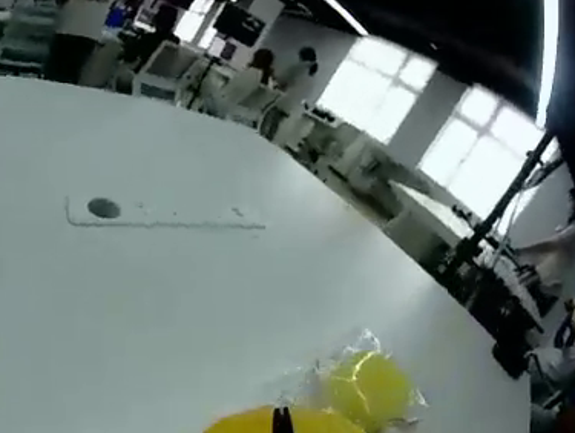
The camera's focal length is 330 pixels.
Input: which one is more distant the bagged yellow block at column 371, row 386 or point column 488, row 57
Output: point column 488, row 57
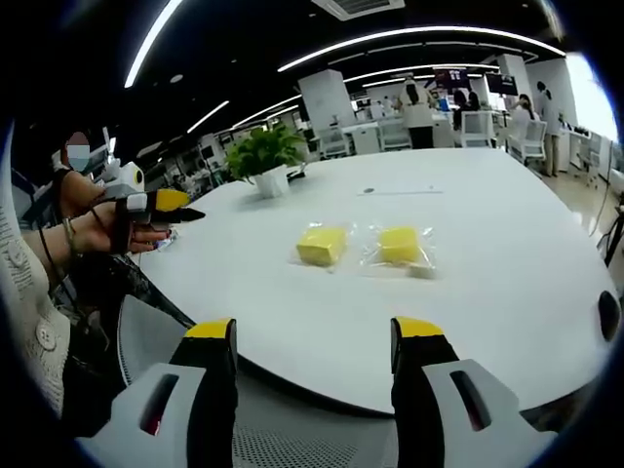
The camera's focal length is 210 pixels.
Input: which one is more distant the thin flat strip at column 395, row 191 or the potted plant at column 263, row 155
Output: potted plant
